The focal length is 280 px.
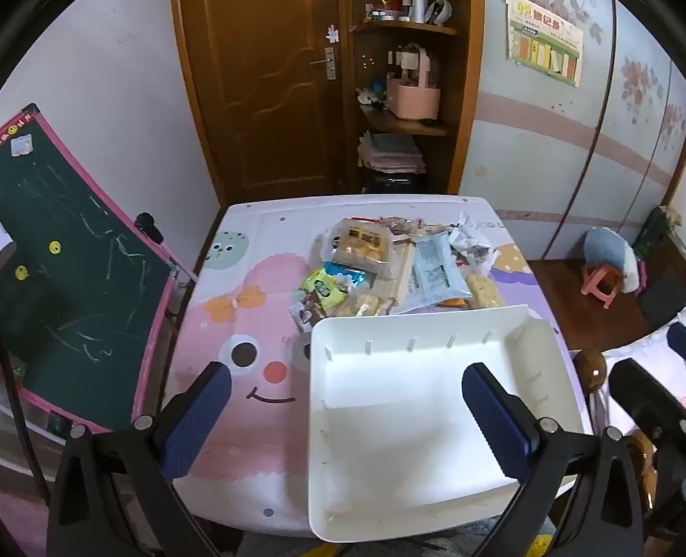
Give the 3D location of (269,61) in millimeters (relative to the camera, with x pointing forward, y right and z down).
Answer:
(1063, -382, -1134)

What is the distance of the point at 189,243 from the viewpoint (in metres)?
1.30

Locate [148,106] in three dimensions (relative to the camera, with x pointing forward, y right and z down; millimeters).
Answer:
(798, -850, -766)

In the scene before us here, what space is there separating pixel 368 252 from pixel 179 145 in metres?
1.31

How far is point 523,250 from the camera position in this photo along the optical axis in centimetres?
131.2

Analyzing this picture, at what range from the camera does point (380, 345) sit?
1.178ft

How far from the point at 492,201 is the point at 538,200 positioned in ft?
0.92

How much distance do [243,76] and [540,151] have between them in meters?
1.49

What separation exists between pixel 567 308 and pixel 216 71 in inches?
92.05

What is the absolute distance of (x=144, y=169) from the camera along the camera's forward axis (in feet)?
2.86

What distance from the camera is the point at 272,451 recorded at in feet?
0.94

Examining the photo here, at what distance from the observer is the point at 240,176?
1.59 m

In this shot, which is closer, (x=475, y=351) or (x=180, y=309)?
(x=475, y=351)

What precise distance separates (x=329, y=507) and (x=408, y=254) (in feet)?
1.26

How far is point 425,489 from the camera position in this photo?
0.24 meters

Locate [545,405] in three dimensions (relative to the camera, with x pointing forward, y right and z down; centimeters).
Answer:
(26.8, 27.6, 17.0)

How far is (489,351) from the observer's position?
1.182 feet

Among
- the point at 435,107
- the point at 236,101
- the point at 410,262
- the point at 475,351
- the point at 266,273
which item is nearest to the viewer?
the point at 475,351

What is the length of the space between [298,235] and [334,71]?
1151mm

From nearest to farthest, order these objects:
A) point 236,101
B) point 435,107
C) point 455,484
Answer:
1. point 455,484
2. point 435,107
3. point 236,101

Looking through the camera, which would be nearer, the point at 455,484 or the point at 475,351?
the point at 455,484

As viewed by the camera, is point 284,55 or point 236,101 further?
point 236,101

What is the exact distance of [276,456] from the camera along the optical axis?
0.923 feet
